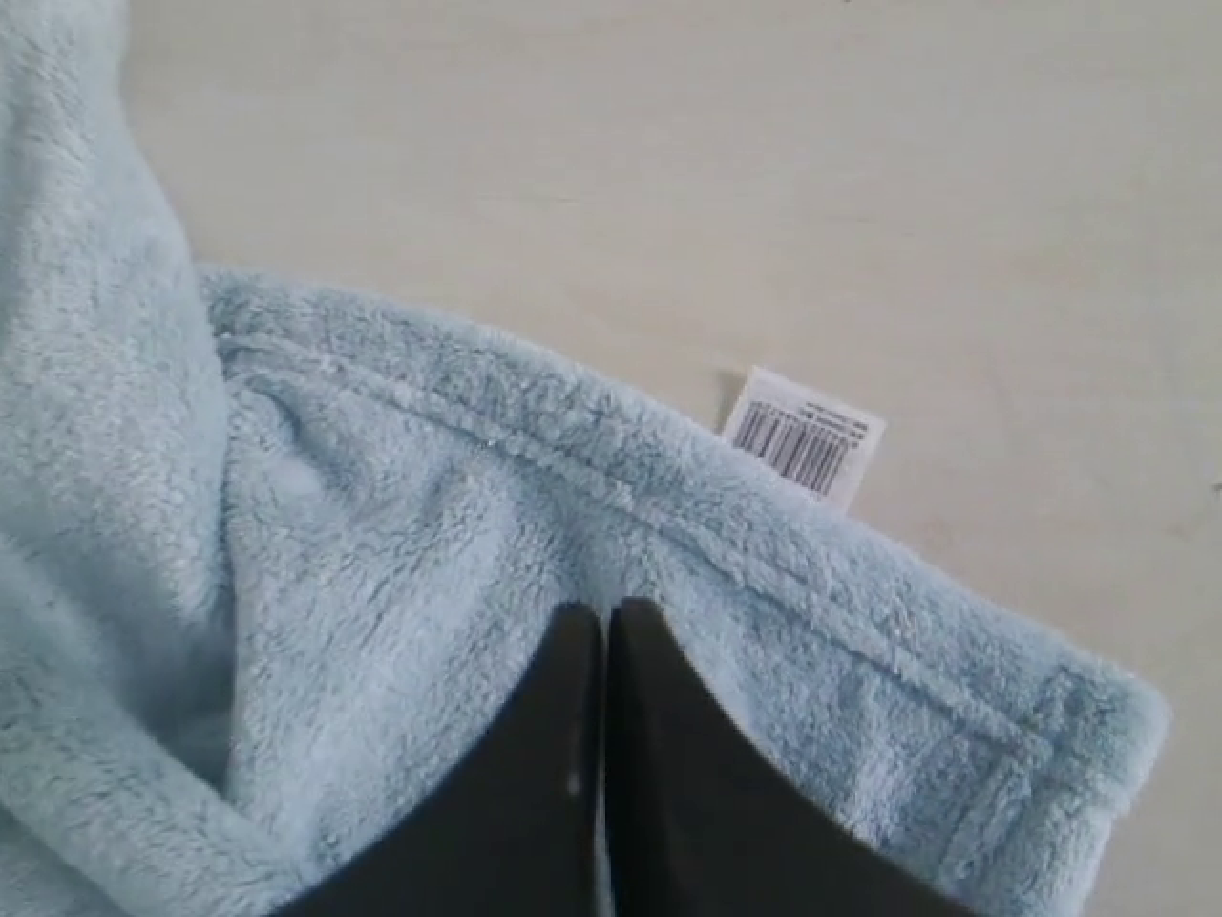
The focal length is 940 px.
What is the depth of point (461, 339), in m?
0.210
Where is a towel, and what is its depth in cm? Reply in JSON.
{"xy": [384, 554], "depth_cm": 19.9}
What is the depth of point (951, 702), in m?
0.178
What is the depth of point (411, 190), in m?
0.225
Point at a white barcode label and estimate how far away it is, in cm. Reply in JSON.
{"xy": [802, 432], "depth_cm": 19.9}
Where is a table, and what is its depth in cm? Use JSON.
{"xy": [764, 191], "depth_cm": 21.5}
